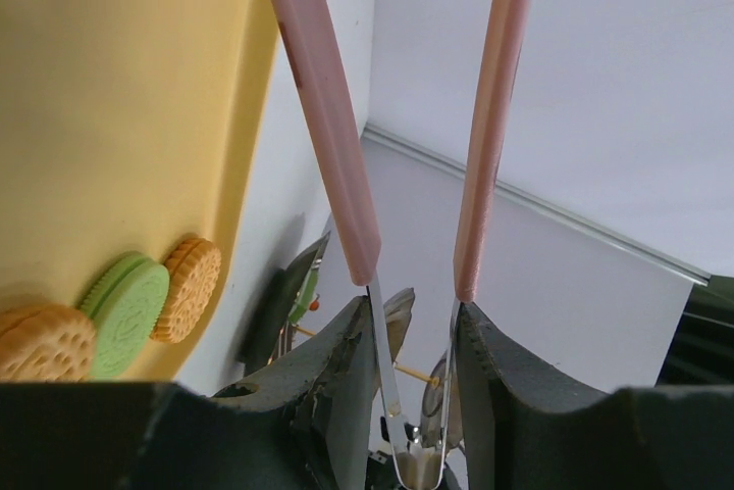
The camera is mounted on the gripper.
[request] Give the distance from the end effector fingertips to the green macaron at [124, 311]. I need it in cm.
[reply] 9.8 cm
